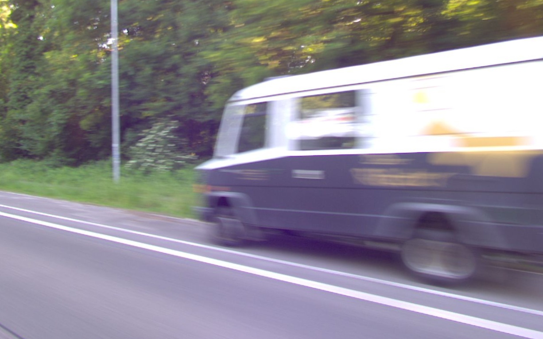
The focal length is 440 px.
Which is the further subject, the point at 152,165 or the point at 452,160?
the point at 152,165

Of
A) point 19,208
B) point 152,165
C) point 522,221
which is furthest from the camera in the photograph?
point 152,165

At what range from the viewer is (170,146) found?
1874cm

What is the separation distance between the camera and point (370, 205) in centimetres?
576

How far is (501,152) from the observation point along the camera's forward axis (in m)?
4.98

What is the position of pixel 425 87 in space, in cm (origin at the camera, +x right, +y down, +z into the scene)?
(182, -96, 546)

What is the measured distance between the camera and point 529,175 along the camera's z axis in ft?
15.7

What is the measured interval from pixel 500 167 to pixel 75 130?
2360 centimetres

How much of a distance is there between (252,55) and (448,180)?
9813 millimetres

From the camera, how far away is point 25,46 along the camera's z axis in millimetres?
29331

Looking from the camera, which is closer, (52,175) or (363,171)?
(363,171)

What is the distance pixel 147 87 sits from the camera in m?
18.6

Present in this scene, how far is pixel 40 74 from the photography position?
2740 centimetres

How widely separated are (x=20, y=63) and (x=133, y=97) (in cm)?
1474

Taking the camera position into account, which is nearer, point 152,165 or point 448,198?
point 448,198

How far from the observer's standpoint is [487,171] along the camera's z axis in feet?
16.5

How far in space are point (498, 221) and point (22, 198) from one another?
1401cm

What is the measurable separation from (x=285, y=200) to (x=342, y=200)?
0.84 m

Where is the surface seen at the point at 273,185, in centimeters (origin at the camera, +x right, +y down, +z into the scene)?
(1, 22, 652)

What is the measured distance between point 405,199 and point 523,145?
132 centimetres

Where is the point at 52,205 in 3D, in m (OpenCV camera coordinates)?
(-6.38, 1.03, 12.32)

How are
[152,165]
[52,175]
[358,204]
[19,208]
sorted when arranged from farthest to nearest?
[52,175] > [152,165] > [19,208] > [358,204]

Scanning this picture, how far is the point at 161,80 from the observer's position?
2075cm
